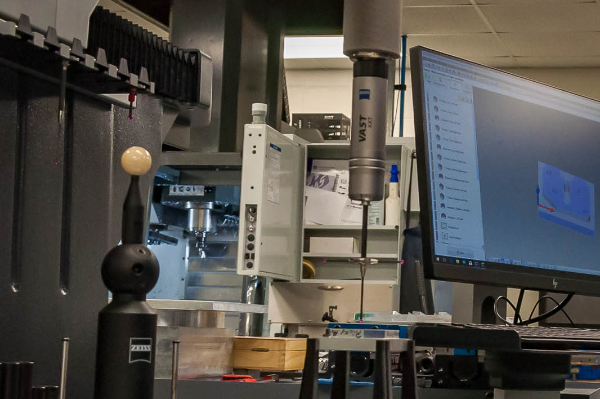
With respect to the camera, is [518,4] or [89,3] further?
[518,4]

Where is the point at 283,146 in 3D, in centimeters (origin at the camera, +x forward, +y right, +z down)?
(394, -6, -20)

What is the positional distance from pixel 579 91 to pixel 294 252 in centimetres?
388

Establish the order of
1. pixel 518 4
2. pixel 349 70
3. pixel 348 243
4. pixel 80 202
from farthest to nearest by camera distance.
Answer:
1. pixel 349 70
2. pixel 518 4
3. pixel 348 243
4. pixel 80 202

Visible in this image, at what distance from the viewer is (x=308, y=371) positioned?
0.70m

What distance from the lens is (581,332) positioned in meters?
1.44

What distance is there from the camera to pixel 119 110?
110 centimetres

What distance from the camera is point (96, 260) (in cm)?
104

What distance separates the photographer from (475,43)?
6.90m

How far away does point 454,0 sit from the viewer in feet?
19.9

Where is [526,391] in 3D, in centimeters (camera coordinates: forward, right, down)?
(128, 29, 24)

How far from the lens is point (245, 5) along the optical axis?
525cm

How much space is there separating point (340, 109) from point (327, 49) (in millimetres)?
595

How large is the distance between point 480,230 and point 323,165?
2864mm

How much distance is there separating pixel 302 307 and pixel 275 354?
2.14m

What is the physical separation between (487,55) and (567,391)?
19.9 feet

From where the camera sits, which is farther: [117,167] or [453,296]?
[453,296]

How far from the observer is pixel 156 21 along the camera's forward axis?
6.67 meters

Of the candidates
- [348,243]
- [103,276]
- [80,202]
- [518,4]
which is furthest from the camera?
[518,4]

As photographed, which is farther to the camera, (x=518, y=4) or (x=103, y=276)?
(x=518, y=4)

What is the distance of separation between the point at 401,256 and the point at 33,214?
133 inches

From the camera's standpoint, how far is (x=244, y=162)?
11.9 ft

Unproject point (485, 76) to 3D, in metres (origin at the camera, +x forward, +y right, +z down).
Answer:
(1.69, 0.30, -0.20)
